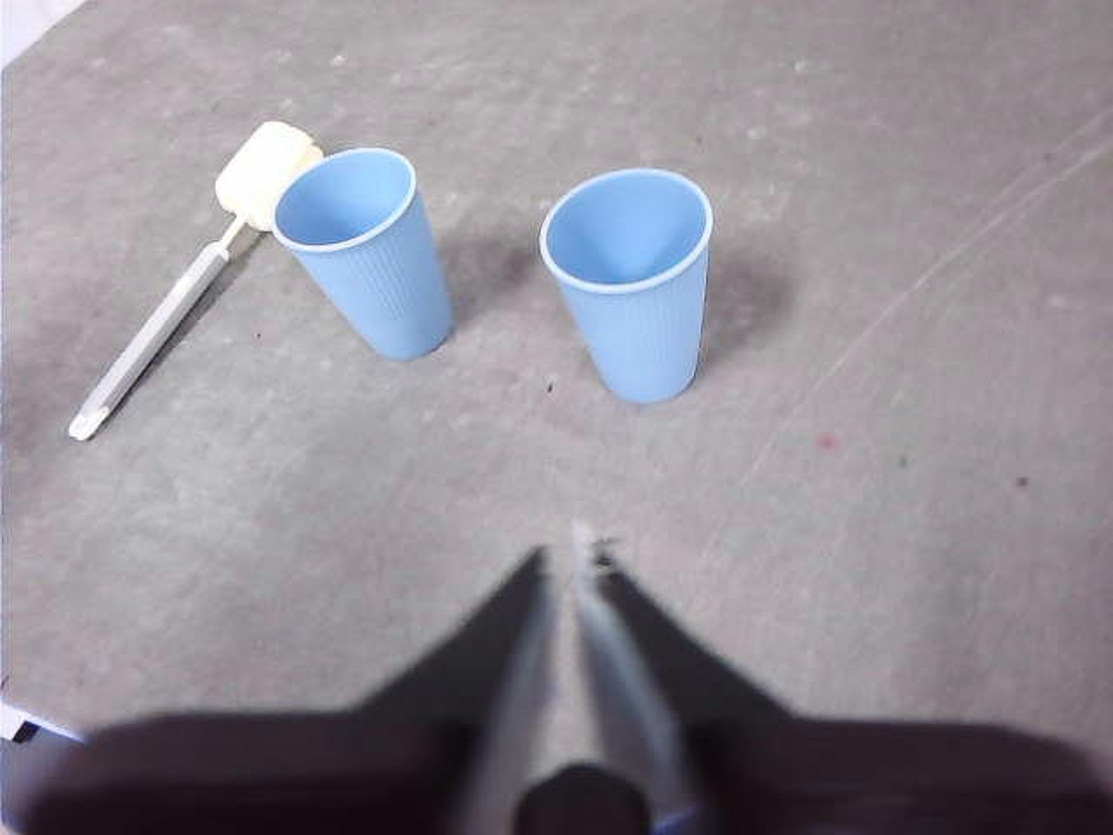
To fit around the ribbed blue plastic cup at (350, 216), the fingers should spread 7.3 centimetres.
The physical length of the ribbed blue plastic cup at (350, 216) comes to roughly 12.0 centimetres.
